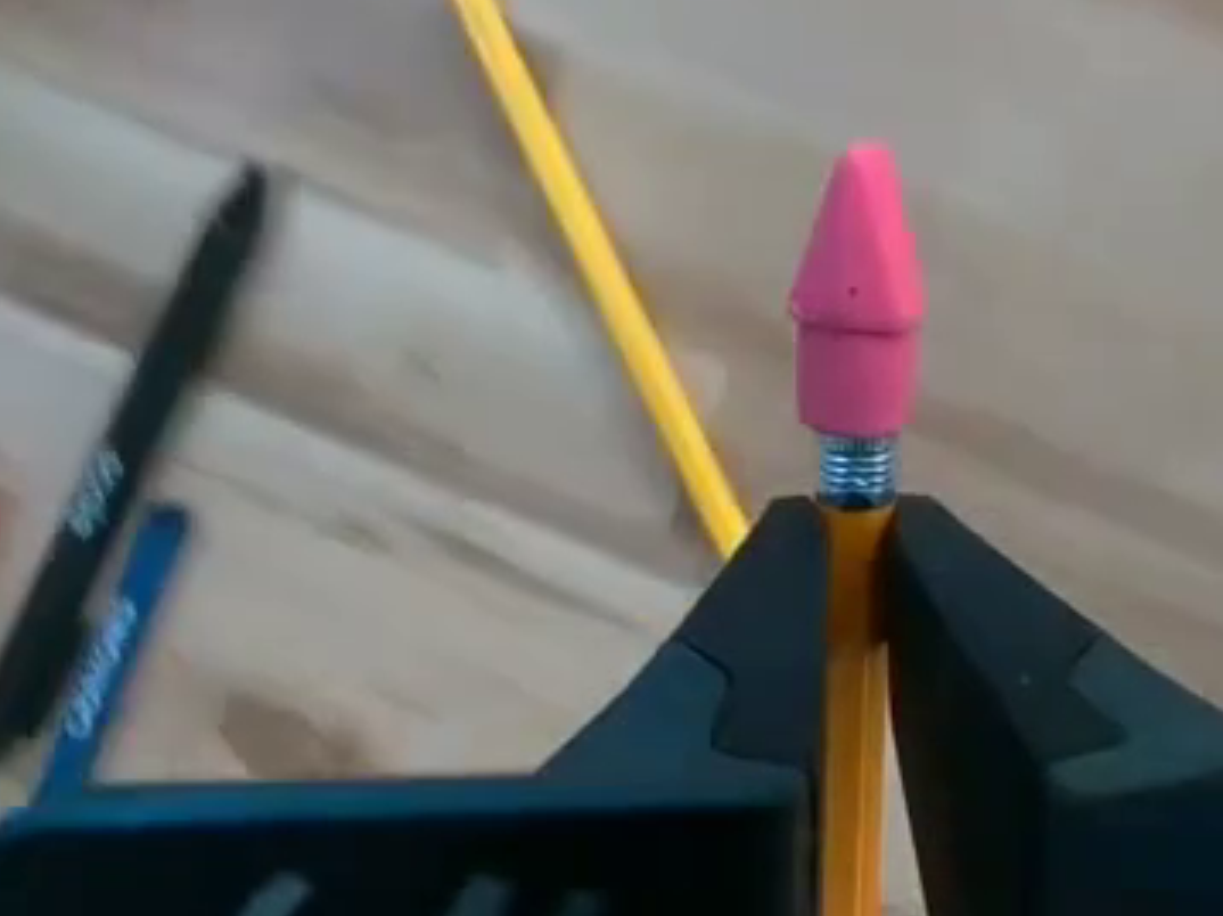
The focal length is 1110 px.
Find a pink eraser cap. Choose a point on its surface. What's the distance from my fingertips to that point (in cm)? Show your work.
Where the fingertips would meet: at (865, 551), depth ≈ 10.9 cm
Pink eraser cap: at (862, 285), depth ≈ 9.5 cm
Forward = object depth - fingertip depth = 9.5 - 10.9 = -1.4 cm
Right of the fingertips ≈ -0.2 cm
Down from the fingertips ≈ -2.5 cm
Distance = √(forward² + right² + down²) = √((-1.4)² + (-0.2)² + (-2.5)²) = 2.9 cm
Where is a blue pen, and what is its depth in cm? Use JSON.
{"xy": [107, 647], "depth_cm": 22.9}
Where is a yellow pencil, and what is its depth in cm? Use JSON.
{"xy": [568, 186], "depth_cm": 20.9}
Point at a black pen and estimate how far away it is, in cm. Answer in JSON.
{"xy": [107, 510], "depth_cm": 22.5}
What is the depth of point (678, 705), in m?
0.065
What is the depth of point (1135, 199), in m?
0.205
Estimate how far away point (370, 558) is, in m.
0.226
